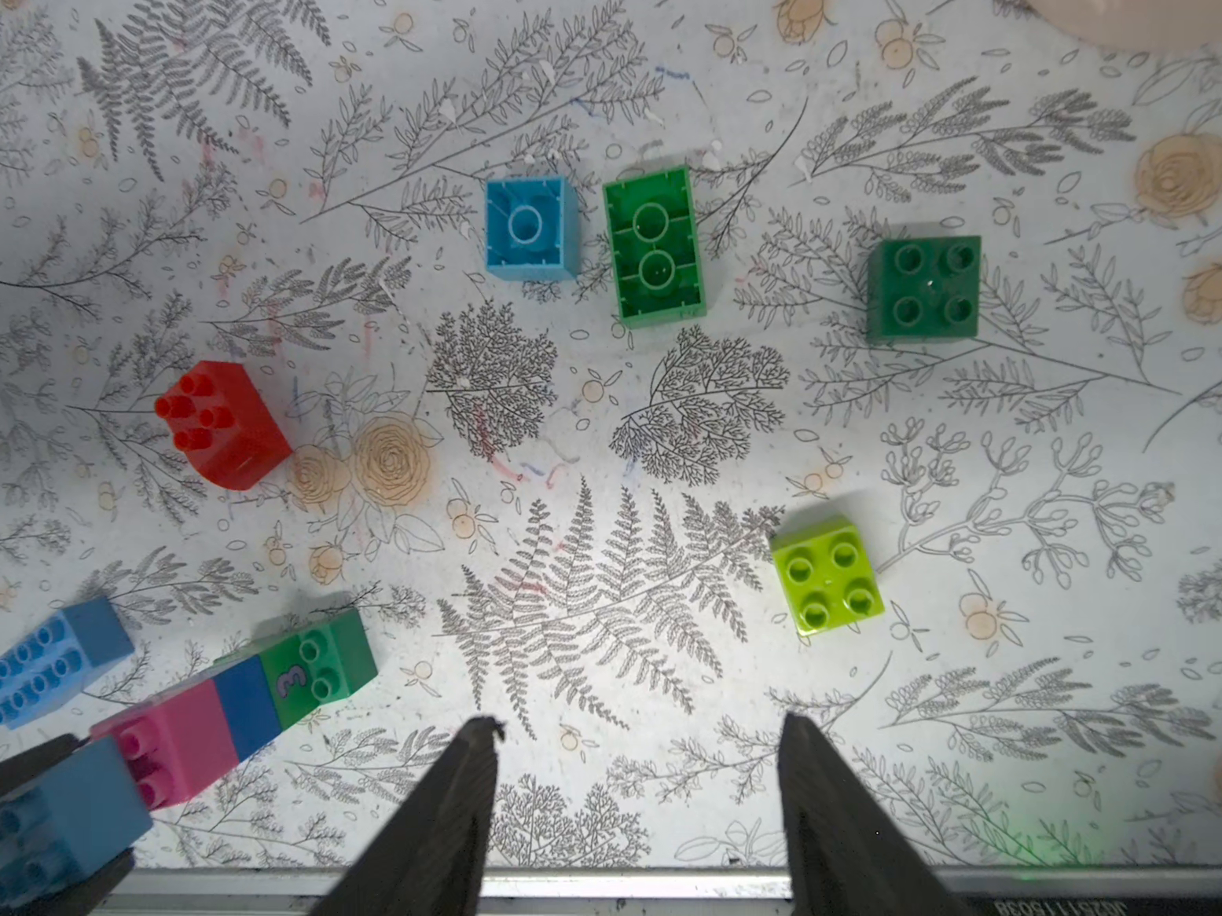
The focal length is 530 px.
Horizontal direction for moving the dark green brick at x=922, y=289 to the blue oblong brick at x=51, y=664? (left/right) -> left
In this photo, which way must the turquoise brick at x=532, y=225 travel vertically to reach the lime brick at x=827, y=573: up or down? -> down
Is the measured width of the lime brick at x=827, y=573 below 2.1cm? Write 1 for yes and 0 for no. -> 0
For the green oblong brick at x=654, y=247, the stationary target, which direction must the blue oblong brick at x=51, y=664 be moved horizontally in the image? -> right
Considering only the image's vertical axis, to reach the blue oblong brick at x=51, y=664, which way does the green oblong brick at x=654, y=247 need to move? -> down
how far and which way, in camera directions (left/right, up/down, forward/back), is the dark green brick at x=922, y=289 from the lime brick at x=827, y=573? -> right: 2.8cm / up: 9.3cm / back: 1.1cm
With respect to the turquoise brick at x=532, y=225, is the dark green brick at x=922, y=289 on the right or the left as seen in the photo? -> right
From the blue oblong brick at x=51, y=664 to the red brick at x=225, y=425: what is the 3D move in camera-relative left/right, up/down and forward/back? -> right: 10.5cm / up: 10.7cm / back: 2.6cm
